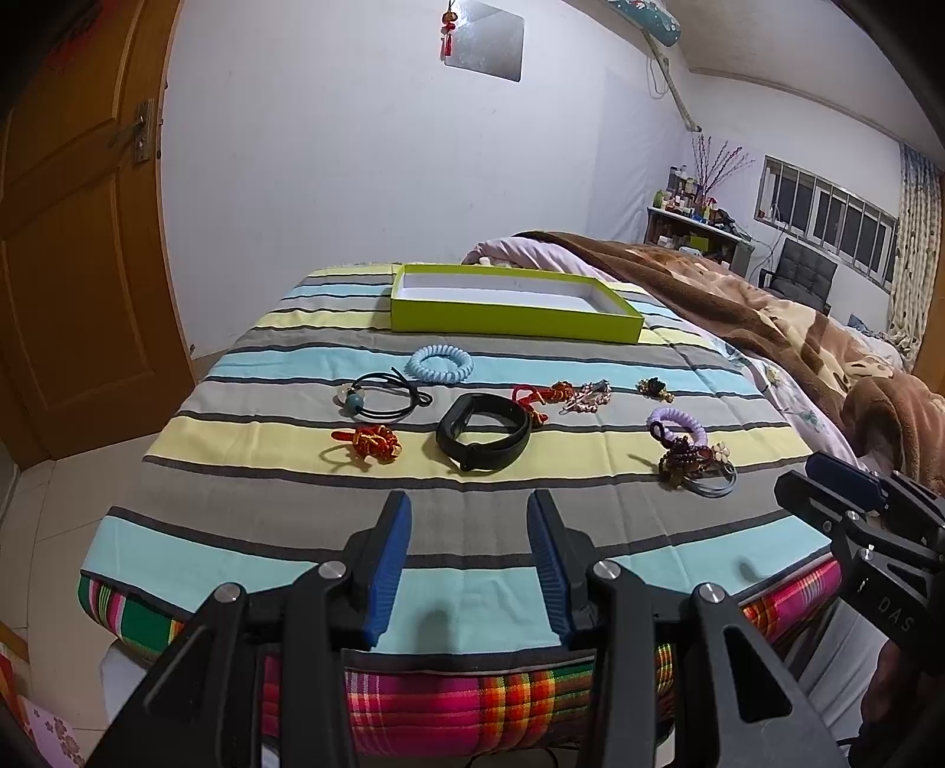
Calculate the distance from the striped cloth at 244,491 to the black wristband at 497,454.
In the real scene, the striped cloth at 244,491 and the black wristband at 497,454 are separated by 15.0 cm, point to point.
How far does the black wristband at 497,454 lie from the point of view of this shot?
The camera is separated from the black wristband at 497,454 by 21.0 cm.
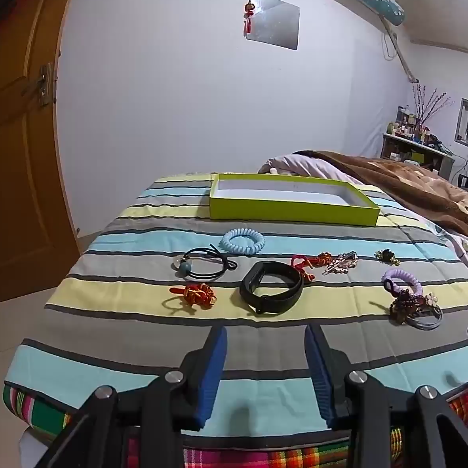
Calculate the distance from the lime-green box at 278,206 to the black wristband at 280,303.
In the real scene, the lime-green box at 278,206 and the black wristband at 280,303 are separated by 18.3 cm, point to point.
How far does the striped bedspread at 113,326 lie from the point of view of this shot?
The camera is separated from the striped bedspread at 113,326 by 17.7 cm.
